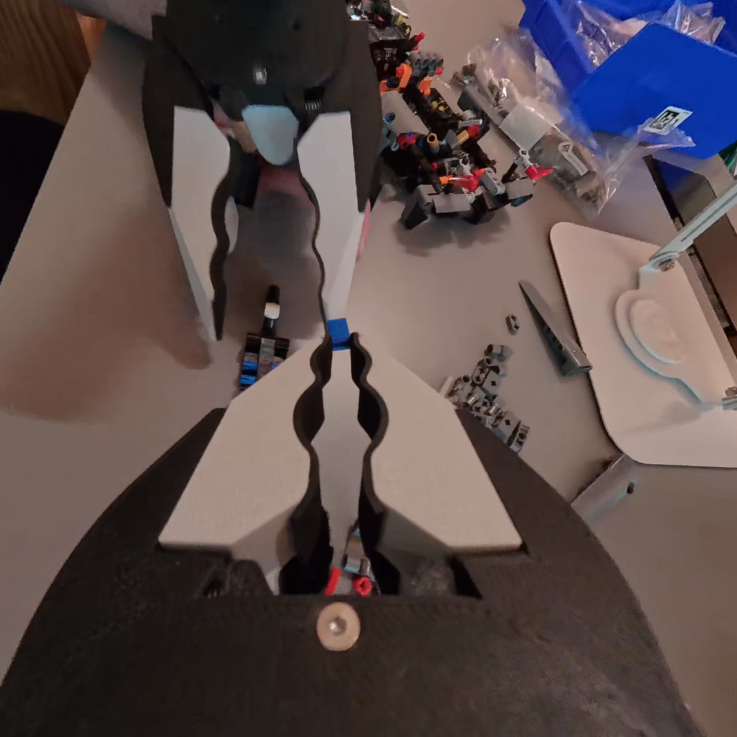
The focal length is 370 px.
Of the point at (678, 489) and the point at (665, 316), nearest the camera position is the point at (678, 489).
Ranking the point at (577, 56) and the point at (291, 212) by depth, the farther comes out as the point at (577, 56).
Looking at the point at (570, 274) and the point at (561, 85), what sits nearer the lens is the point at (570, 274).
The distance from the camera to the point at (375, 54) is 300mm.
In the real scene, the point at (665, 316) and the point at (678, 489) are separated by 153mm, point to point.
